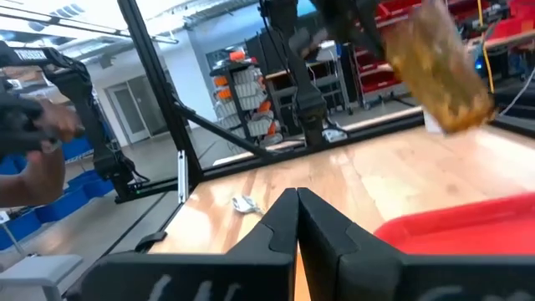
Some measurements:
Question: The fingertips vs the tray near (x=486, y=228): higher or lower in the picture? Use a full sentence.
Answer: The fingertips are higher in the picture.

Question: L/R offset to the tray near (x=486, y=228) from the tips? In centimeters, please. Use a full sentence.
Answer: Seen from the wrist camera, the tray near (x=486, y=228) is offset from the fingertips by 24.5 centimeters to the right.

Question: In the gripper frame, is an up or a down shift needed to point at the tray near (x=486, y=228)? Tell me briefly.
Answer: It's down in the gripper's frame.

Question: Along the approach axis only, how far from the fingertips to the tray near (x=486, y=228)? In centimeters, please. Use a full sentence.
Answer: Moving straight along its axis, the tool tip reaches the level of the tray near (x=486, y=228) after 16.7 centimeters.

